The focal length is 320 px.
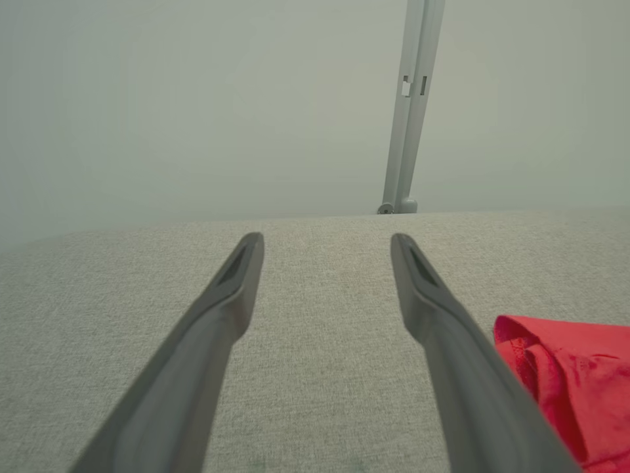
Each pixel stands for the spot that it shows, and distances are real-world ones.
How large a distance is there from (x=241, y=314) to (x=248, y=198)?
2.011 feet

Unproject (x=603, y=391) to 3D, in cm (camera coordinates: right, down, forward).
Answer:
(16.1, 8.7, 17.3)

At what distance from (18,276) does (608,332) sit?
48.5 centimetres

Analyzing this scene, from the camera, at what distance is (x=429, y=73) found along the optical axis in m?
0.596

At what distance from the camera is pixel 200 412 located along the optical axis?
0.063 metres

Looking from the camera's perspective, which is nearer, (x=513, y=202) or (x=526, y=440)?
(x=526, y=440)

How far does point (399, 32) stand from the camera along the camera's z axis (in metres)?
0.544

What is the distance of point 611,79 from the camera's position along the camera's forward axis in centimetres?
62.9

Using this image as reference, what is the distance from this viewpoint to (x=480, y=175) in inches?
28.33

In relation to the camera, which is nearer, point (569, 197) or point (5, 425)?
point (5, 425)

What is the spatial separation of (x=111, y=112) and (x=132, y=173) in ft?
0.379

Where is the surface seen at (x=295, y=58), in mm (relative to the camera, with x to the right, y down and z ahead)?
(-33, -312, 548)

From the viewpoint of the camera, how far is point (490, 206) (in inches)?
30.24

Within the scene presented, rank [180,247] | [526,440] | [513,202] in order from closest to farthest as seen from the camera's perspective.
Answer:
[526,440] < [180,247] < [513,202]

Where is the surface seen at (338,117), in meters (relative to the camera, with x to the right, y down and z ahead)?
(0.047, -0.230, 0.608)

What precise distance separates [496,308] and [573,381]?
82mm

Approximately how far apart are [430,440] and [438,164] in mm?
627

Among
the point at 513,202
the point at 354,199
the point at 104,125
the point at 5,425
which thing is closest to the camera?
the point at 5,425

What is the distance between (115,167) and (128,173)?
0.023 m

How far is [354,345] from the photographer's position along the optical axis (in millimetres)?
220

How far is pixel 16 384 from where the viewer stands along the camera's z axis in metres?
0.196

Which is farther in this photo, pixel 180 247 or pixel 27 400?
pixel 180 247

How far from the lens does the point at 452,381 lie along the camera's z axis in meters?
0.067
